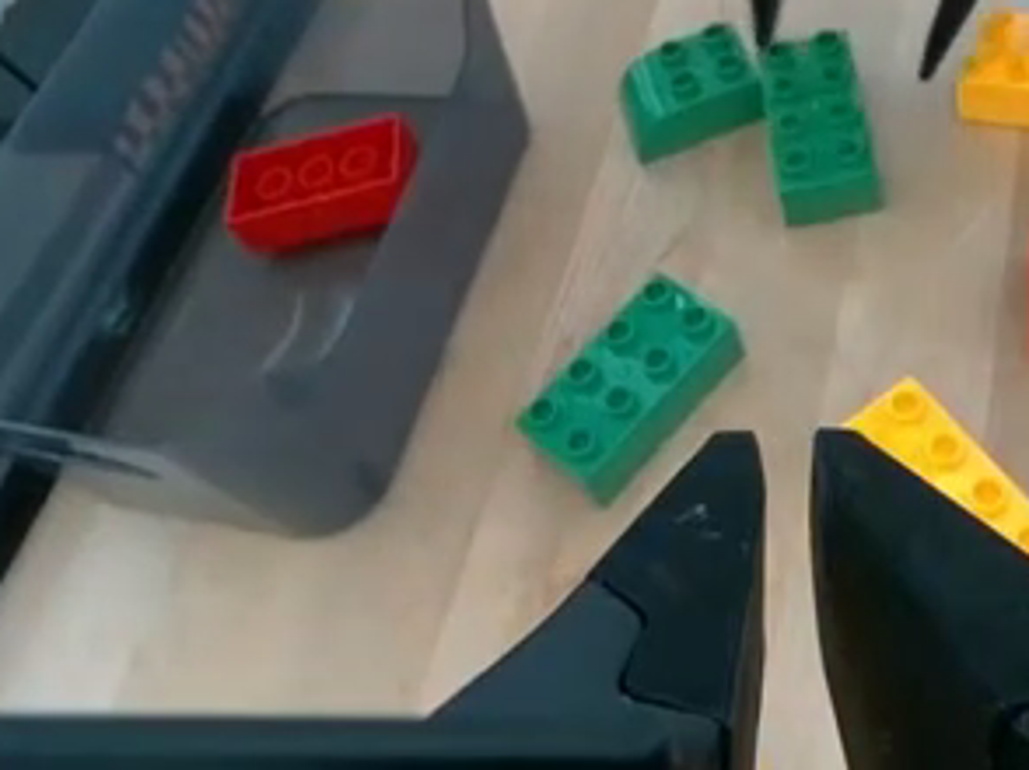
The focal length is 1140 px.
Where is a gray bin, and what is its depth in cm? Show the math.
Location: (204, 376)
Edge pixels: (34, 105), (467, 287)
Apparent size = √((467 − 34)² + (287 − 105)²) = 470 px
True size ≈ 15.1 cm
Distance = focal length × true size / apparent size = 1140 × 15.1 / 470 = 36.6 cm
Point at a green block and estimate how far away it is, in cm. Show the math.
Location: (624, 393)
Edge pixels: (559, 463), (709, 306)
Apparent size = √((709 − 559)² + (463 − 306)²) = 217 px
True size ≈ 6.3 cm
Distance = focal length × true size / apparent size = 1140 × 6.3 / 217 = 33.1 cm
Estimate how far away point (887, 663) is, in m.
0.079
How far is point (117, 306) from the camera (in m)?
0.395
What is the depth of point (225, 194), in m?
0.434
